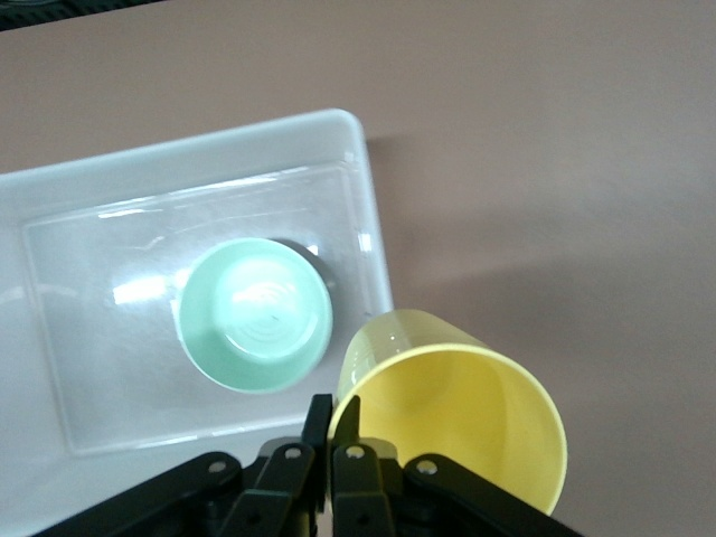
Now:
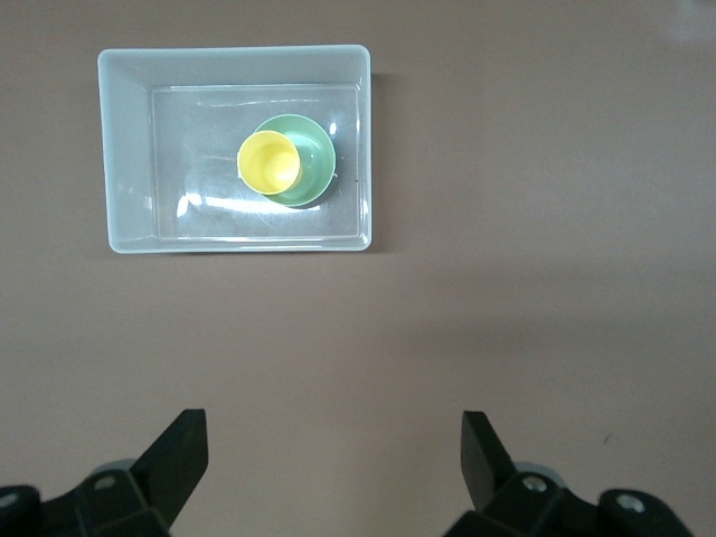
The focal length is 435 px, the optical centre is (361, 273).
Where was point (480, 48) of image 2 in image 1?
[533, 69]
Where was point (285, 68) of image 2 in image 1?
[218, 164]
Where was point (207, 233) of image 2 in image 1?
[145, 432]
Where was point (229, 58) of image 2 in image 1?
[114, 169]
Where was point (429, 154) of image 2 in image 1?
[478, 253]
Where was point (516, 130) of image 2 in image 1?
[614, 189]
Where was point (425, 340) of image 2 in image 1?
out of view
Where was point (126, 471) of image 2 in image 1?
on the gripper
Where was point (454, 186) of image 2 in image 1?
[528, 296]
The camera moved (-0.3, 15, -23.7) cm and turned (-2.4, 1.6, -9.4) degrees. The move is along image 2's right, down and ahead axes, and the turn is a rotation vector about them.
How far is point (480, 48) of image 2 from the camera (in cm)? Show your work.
Match in image 1: (533, 69)
Lens distortion: small
Without the rotation = (533, 69) rotated by (2.4, -1.6, 9.4) degrees = (555, 79)
Parallax in x = 555 − 480 = 75 px
Pixels from centre = 555 − 361 = 194 px
Depth = (focal length × move right − pixels from centre × move ahead) ÷ parallax = (435 × (-0.3) − 194 × (-23.7)) ÷ 75 = (-130.5 − (-4597.8)) ÷ 75 = 4467.3 ÷ 75 = 59.6 cm
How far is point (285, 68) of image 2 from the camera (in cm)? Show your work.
Match in image 1: (218, 164)
Lens distortion: small
Without the rotation = (218, 164) rotated by (2.4, -1.6, 9.4) degrees = (224, 120)
Parallax in x = 224 − 285 = -61 px
Pixels from centre = 224 − 361 = -137 px
Depth = (focal length × move right − pixels from centre × move ahead) ÷ parallax = (435 × (-0.3) − (-137) × (-23.7)) ÷ (-61) = (-130.5 − 3246.9) ÷ (-61) = -3377.4 ÷ (-61) = 55.4 cm
